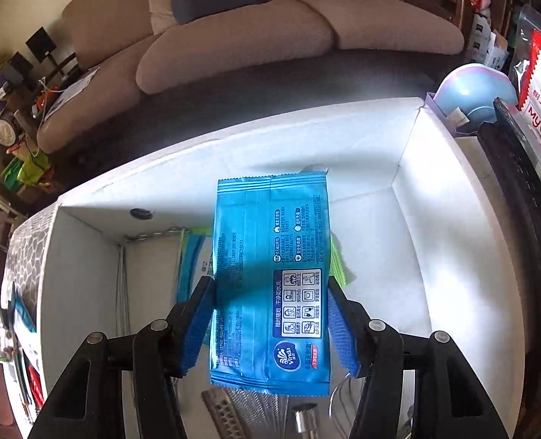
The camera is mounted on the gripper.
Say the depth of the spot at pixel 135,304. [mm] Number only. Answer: 203
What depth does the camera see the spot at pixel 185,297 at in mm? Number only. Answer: 197
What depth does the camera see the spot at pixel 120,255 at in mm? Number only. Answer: 223
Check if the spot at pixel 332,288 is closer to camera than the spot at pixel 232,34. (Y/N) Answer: Y.
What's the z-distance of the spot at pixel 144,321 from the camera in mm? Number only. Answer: 193
